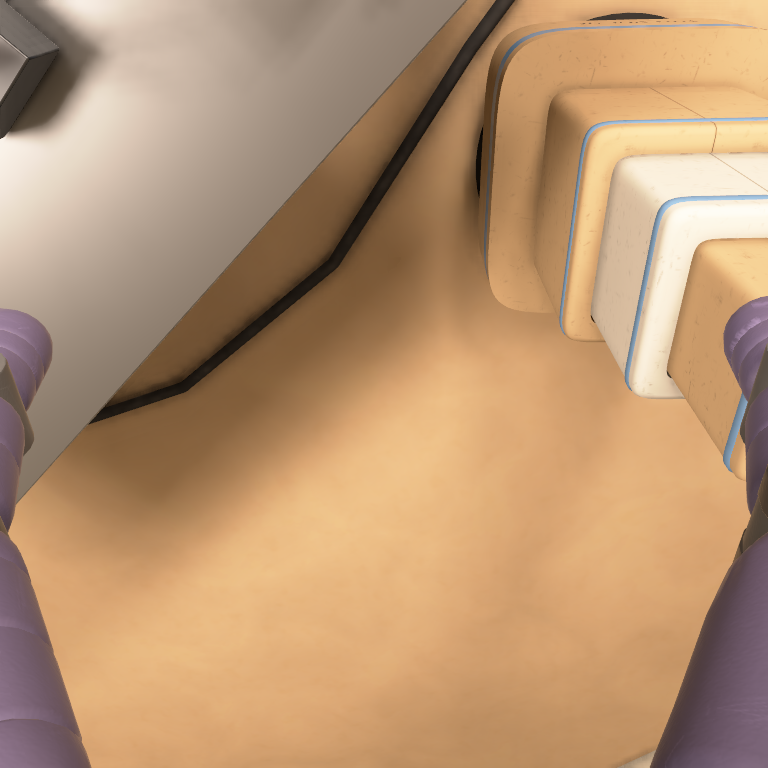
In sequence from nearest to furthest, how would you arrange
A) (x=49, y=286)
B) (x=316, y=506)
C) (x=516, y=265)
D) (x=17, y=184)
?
(x=17, y=184)
(x=49, y=286)
(x=516, y=265)
(x=316, y=506)

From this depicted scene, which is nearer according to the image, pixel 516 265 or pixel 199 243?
pixel 199 243

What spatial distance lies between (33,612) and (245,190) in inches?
23.79

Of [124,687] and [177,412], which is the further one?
[124,687]

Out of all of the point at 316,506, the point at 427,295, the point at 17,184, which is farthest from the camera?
the point at 316,506

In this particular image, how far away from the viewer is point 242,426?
1.779m

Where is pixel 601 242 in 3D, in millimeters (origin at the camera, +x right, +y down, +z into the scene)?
(316, -206, 997)

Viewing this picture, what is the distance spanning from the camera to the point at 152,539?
6.576 feet

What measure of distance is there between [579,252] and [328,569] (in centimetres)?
137.8

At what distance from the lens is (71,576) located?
6.865 feet

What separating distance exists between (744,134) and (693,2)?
50.6 cm

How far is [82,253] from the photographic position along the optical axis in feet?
2.209

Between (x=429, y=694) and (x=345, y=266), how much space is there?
1627 mm

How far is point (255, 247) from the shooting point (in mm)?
1513

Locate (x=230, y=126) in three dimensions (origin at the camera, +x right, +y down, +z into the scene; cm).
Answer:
(-13.6, -22.8, 60.7)

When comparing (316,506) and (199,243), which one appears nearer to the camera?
(199,243)

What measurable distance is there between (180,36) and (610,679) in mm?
2401

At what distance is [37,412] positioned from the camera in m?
0.778

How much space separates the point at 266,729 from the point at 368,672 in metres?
0.516

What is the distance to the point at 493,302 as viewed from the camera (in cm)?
158.2

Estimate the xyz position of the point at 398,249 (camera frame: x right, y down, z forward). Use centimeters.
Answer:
(3.2, -29.7, 151.3)

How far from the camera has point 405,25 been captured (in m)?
0.563

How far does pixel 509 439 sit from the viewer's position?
179.6 centimetres
